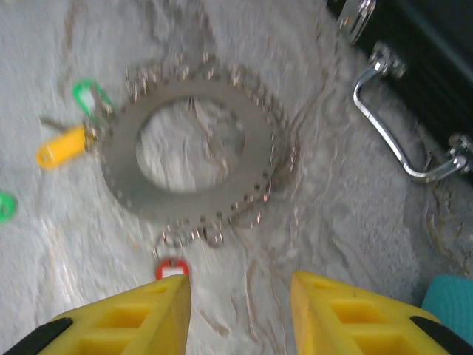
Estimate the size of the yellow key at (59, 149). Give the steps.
Physical size ≈ 4.2 cm
Edge pixels: (37, 162), (85, 136)
Apparent size = √((85 - 37)² + (162 - 136)²) = 55 px
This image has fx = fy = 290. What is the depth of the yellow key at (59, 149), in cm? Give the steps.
Depth = focal length · physical size / apparent size = 290 · 4.2 / 55 = 22.1 cm
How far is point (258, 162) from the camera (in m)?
0.232
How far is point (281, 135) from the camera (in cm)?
24.1
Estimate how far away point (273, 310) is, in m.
0.196
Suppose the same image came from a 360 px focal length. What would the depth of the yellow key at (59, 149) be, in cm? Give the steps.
Depth = focal length · physical size / apparent size = 360 · 4.2 / 55 = 27.5 cm
